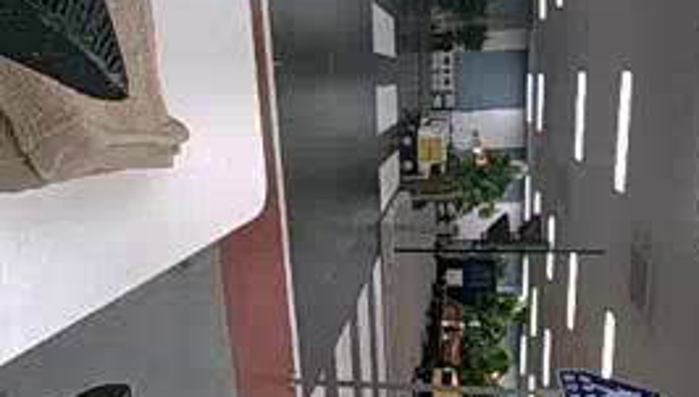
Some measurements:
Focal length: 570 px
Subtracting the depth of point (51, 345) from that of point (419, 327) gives 8.9 m.
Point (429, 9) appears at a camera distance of 14.1 m.
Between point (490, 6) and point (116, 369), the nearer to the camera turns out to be point (116, 369).
